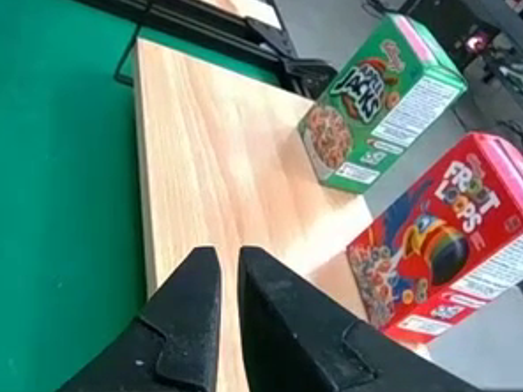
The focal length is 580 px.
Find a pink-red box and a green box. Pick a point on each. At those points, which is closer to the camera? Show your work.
Pink-red box: at (462, 239), depth ≈ 32.6 cm
Green box: at (382, 104), depth ≈ 40.9 cm
Compare the depths: 32.6 < 40.9
Closer to the camera: pink-red box
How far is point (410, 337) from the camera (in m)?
0.37
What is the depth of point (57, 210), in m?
0.37
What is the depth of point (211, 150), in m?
0.42
